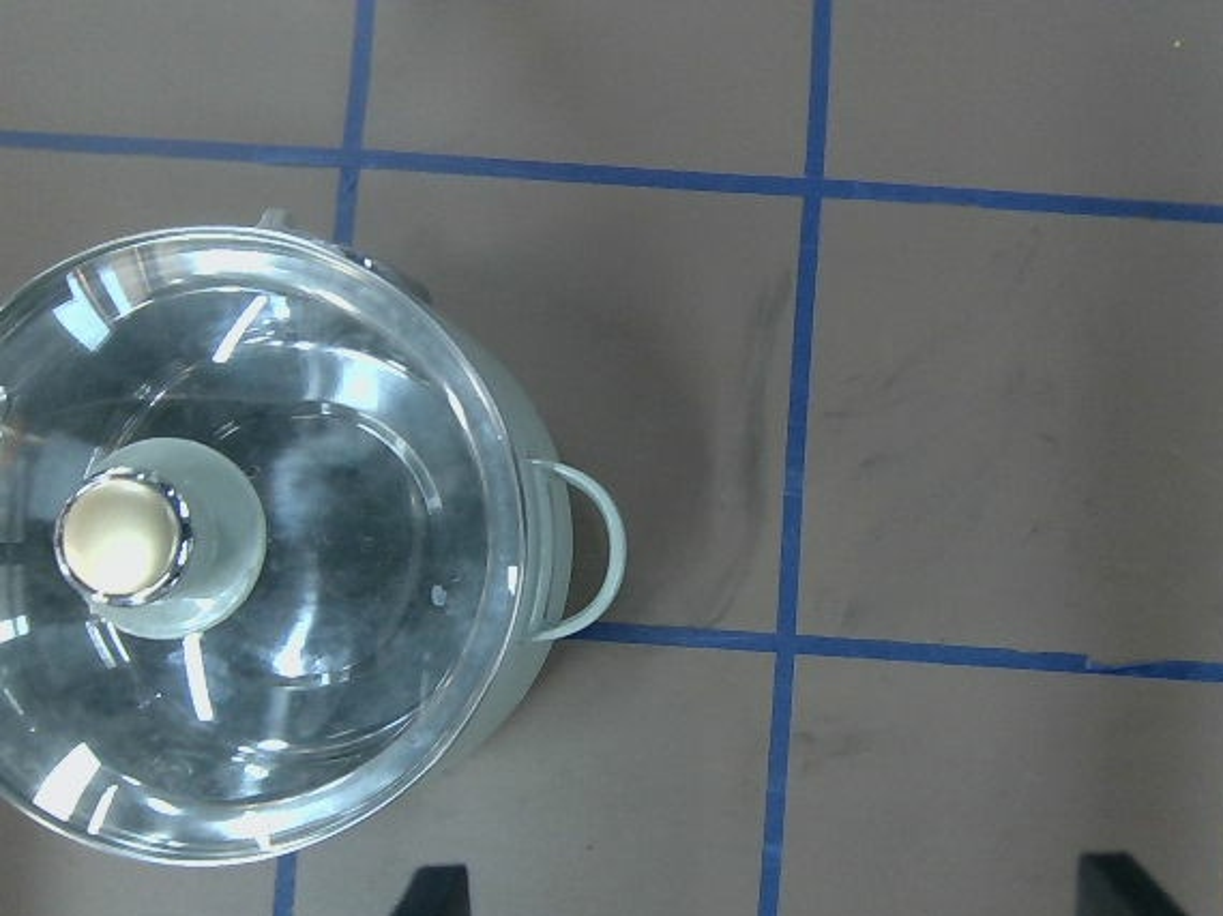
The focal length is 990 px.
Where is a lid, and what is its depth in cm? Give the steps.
Pixel: (322, 666)
Opposite edges: (262, 230), (262, 854)
Size in pixels = 854 − 230 = 624 px
Actual size ≈ 23.5 cm
Distance from the camera = focal length × actual size ÷ size in pixels = 990 × 23.5 ÷ 624 = 37.3 cm
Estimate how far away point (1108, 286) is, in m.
0.517
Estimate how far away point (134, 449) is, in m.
0.341
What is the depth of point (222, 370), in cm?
39.7
